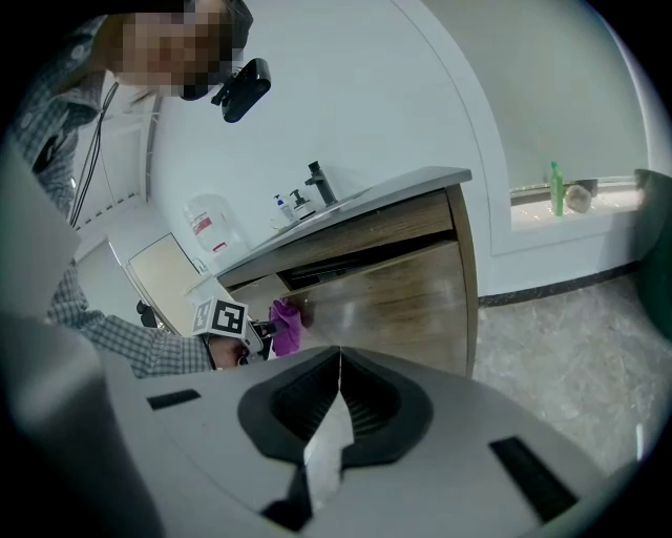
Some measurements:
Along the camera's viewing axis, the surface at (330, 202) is 25 in out.
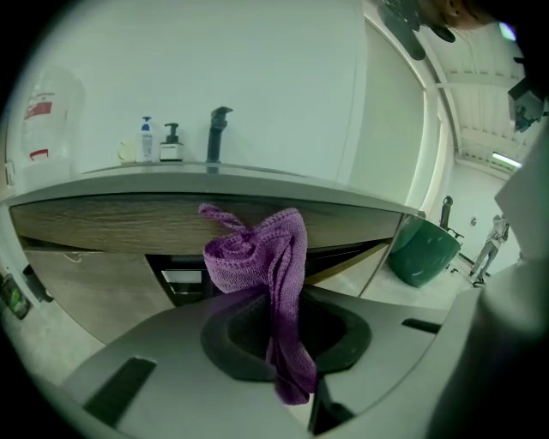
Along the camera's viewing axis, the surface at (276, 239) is 4 in out.
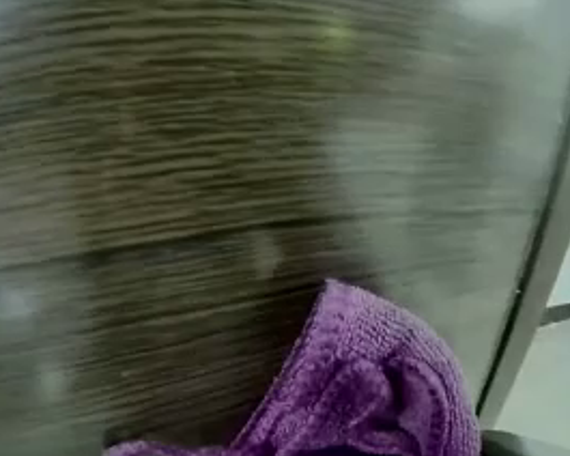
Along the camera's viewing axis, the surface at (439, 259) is 3 in out.
